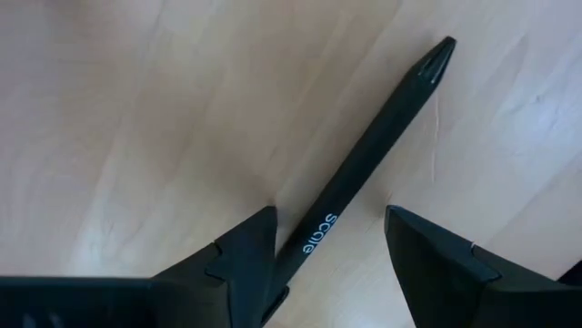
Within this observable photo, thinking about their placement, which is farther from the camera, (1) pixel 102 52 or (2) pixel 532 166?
(2) pixel 532 166

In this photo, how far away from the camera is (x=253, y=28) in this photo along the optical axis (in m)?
0.08

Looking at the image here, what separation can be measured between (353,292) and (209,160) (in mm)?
82

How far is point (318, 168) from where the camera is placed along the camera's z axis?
0.330 feet

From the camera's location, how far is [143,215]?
103 mm

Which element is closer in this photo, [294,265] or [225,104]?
[225,104]

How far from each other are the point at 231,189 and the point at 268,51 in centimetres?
4.6

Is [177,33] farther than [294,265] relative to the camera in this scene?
No

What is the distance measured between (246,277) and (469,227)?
9.2cm

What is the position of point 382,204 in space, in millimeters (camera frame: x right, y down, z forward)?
(33, 14, 108)

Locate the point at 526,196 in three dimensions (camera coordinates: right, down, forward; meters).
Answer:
(0.088, 0.011, 0.111)

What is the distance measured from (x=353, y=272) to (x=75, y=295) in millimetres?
103

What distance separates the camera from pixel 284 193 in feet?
0.34

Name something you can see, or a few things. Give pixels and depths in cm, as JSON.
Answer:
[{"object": "black pen", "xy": [372, 146], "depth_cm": 9.6}]

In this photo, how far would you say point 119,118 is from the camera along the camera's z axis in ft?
0.29

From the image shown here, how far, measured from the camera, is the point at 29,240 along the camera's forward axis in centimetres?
10.4

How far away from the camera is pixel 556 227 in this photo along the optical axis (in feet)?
0.39

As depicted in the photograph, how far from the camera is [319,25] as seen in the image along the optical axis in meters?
0.08
